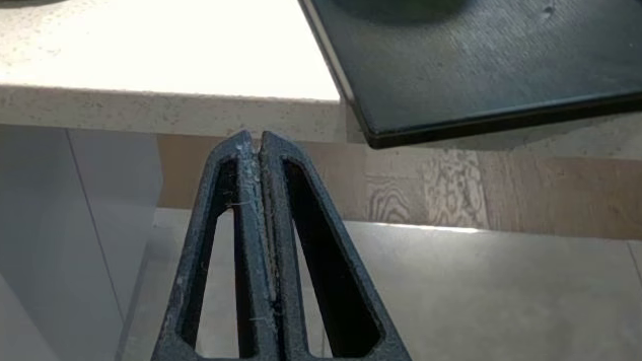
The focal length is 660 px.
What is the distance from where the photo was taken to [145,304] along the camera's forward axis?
1.207 m

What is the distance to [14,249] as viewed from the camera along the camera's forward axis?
2.107 feet

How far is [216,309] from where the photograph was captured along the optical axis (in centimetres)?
121.6

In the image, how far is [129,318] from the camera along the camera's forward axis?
1092 millimetres

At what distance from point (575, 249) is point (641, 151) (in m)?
1.001

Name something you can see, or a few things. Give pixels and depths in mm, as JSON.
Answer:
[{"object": "black tray", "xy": [523, 40], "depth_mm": 471}]

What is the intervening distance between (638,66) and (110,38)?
34.9cm

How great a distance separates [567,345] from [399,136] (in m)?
0.996

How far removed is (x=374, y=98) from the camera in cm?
42.0

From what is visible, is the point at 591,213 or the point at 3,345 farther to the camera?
the point at 591,213

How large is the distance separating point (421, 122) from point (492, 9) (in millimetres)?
138

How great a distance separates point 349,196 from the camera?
145.6 cm

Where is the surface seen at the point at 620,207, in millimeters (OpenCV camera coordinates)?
(603, 57, 1486)

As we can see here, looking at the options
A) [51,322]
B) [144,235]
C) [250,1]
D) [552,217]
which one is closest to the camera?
[250,1]

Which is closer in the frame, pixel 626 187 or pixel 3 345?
pixel 3 345

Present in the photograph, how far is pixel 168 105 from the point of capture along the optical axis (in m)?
0.428

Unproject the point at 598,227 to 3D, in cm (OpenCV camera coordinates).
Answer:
(54.6, 9.6, 144.2)

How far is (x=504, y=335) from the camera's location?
1.253 m
